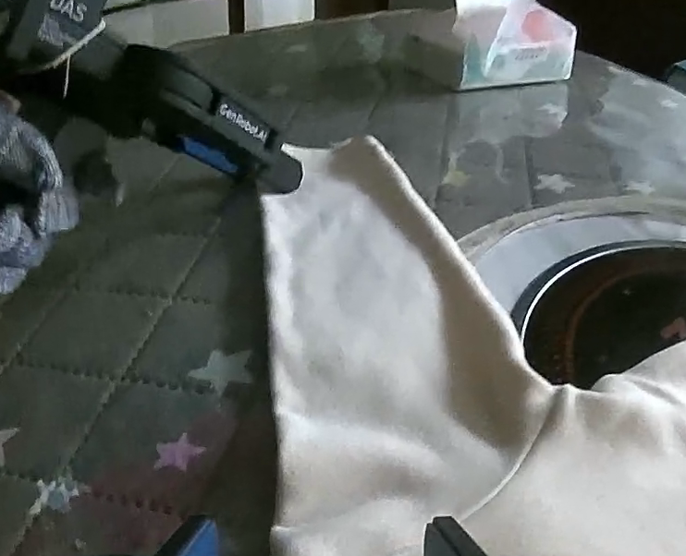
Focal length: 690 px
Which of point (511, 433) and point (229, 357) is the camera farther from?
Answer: Point (229, 357).
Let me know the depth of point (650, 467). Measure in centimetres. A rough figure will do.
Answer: 21cm.
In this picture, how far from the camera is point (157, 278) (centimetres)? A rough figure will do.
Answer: 31cm.
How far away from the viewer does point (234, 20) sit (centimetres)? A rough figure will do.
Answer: 261cm.
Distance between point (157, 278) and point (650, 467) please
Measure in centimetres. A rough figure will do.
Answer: 22cm.
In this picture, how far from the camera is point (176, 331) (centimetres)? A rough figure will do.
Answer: 28cm.
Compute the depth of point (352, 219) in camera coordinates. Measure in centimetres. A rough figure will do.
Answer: 33cm.
